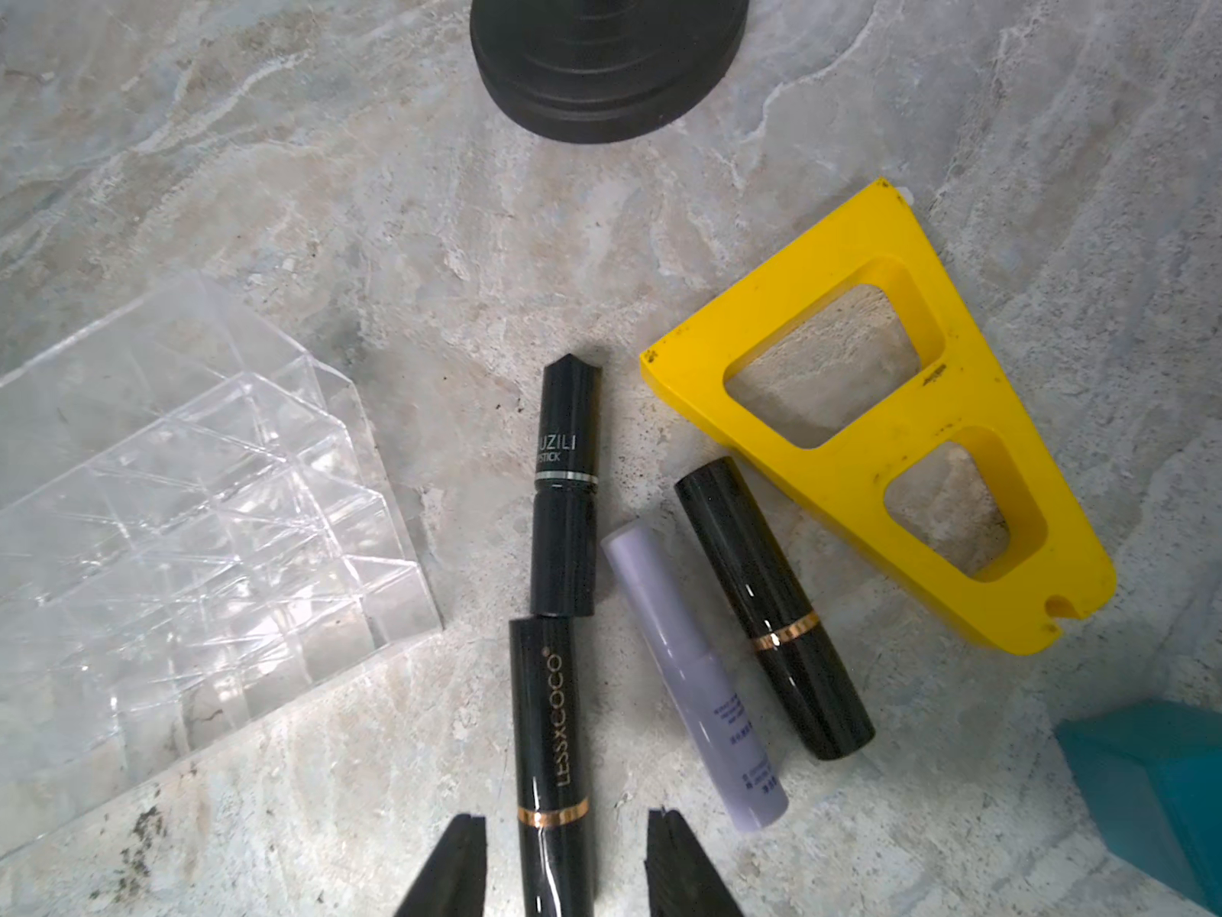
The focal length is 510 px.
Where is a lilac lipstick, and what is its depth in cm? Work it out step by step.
Pixel: (691, 682)
Opposite edges: (667, 690), (720, 664)
Apparent size = √((720 − 667)² + (690 − 664)²) = 59 px
Real size ≈ 1.6 cm
Depth = focal length × real size / apparent size = 510 × 1.6 / 59 = 13.8 cm
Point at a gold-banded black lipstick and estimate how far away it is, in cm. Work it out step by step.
Pixel: (772, 613)
Opposite edges: (742, 627), (805, 595)
Apparent size = √((805 − 742)² + (627 − 595)²) = 71 px
Real size ≈ 1.8 cm
Depth = focal length × real size / apparent size = 510 × 1.8 / 71 = 12.9 cm
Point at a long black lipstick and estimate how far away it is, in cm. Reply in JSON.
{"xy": [547, 716], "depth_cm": 14.5}
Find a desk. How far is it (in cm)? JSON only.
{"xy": [208, 160], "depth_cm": 19.5}
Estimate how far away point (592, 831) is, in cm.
15.5
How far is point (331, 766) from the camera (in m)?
0.169
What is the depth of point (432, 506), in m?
0.170
